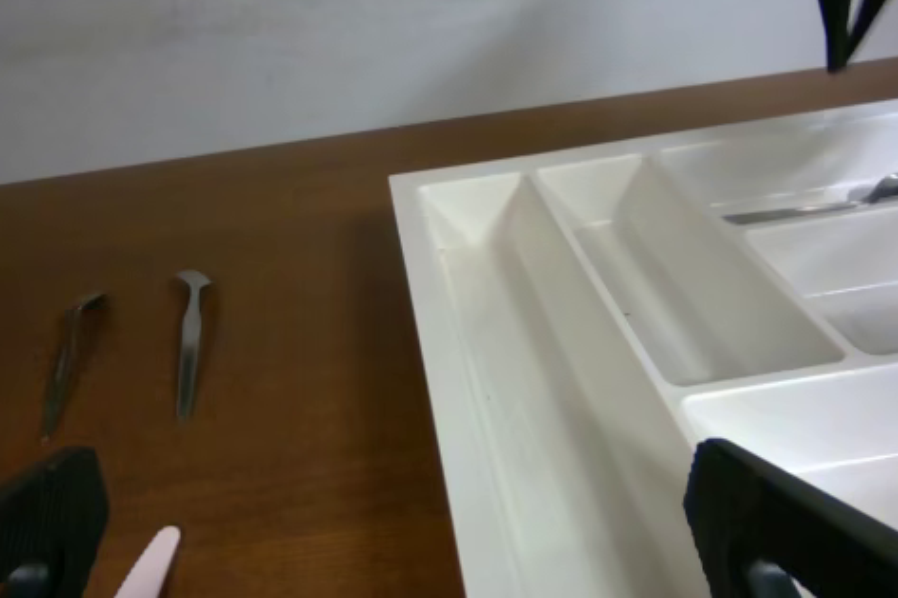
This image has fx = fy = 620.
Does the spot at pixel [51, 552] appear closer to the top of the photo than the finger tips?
no
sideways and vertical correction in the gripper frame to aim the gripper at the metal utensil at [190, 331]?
left: 13.0 cm, then down: 13.6 cm
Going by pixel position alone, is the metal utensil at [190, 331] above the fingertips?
yes
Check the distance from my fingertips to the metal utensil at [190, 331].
31.4 cm
